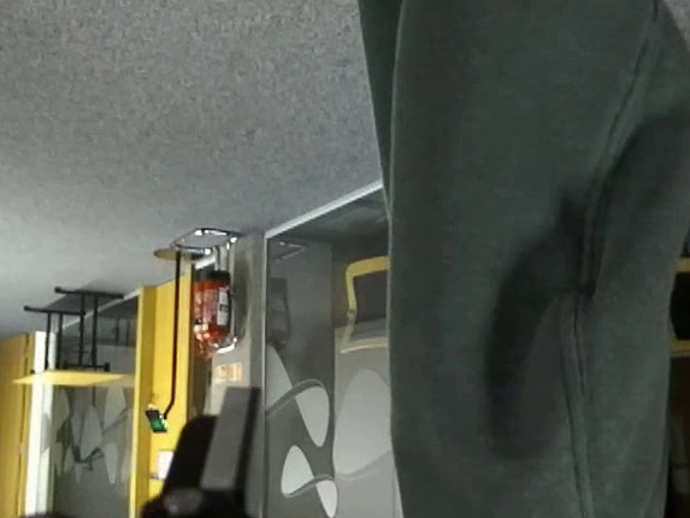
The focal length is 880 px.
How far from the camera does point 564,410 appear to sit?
9.53 inches

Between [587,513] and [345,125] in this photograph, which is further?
[345,125]

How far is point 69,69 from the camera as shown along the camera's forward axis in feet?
10.176

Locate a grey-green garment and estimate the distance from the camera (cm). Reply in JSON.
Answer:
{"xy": [530, 188], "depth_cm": 25.6}

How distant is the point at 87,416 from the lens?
22.874ft

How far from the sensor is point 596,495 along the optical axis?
24.4 centimetres

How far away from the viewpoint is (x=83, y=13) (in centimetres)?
275.2

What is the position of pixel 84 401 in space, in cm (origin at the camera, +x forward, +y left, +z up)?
(698.0, 211.2, -116.2)

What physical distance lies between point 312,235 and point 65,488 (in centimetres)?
348.9

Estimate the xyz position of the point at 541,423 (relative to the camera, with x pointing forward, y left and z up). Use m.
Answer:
(0.243, -0.055, -0.046)

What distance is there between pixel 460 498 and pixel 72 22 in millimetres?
2818

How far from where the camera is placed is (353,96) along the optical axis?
11.079ft

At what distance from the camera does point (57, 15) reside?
108.88 inches

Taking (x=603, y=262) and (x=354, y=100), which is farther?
(x=354, y=100)

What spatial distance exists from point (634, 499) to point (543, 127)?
0.113m

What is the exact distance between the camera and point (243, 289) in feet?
17.382
